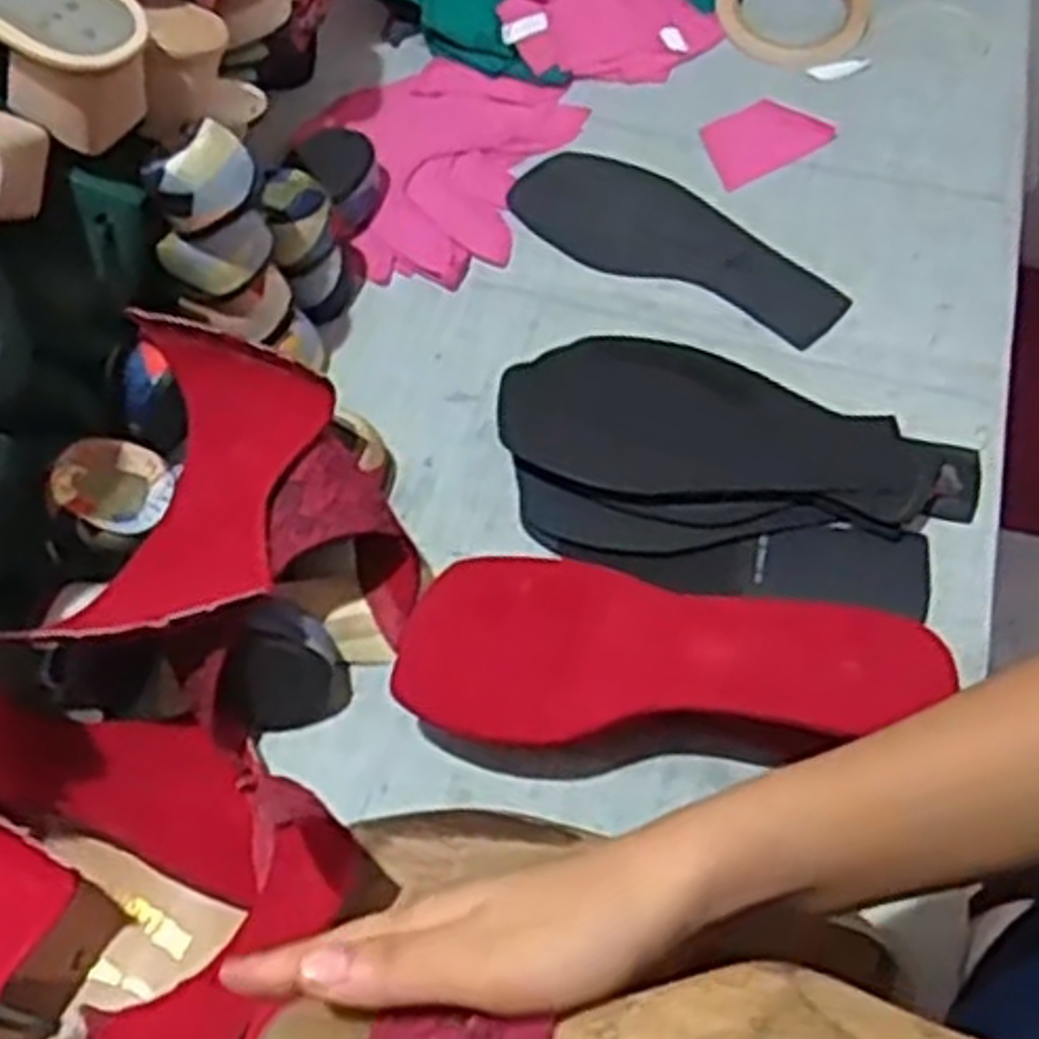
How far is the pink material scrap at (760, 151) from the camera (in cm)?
78.2
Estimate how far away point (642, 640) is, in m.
0.526
